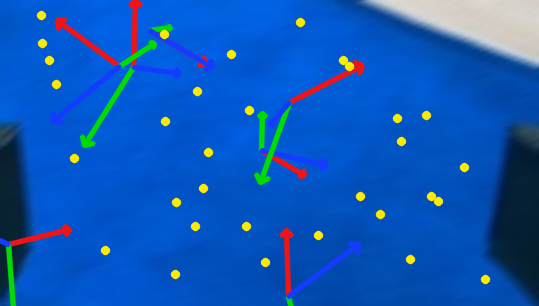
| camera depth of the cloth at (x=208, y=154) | 0.191 m |
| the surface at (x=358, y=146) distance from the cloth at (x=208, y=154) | 0.050 m |
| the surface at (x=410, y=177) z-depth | 0.187 m |
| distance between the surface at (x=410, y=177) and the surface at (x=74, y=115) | 0.118 m |
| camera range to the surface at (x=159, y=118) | 0.198 m |
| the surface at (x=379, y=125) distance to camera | 0.197 m |
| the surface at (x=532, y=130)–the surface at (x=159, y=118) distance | 0.131 m |
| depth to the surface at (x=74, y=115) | 0.198 m |
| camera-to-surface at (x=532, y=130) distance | 0.096 m |
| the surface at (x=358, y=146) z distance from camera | 0.193 m |
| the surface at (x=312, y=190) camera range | 0.184 m |
